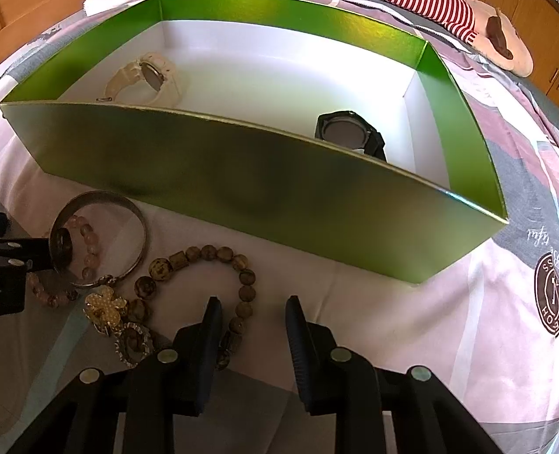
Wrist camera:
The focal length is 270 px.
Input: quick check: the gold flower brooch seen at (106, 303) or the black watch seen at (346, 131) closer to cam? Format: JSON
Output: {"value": "gold flower brooch"}
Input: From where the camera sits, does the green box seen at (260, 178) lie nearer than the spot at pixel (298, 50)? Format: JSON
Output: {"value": true}
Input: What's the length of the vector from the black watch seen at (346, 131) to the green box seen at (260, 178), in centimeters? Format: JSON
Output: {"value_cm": 9.2}
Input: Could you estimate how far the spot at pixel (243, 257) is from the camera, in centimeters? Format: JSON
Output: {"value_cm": 13.1}
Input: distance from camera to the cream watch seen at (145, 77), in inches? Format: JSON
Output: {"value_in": 7.0}
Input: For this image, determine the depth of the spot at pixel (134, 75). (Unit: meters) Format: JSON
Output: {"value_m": 0.176}
